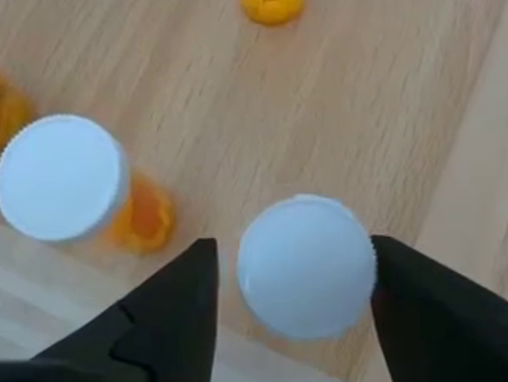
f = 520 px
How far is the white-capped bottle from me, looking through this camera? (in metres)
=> about 0.088 m
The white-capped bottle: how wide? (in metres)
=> about 0.024 m
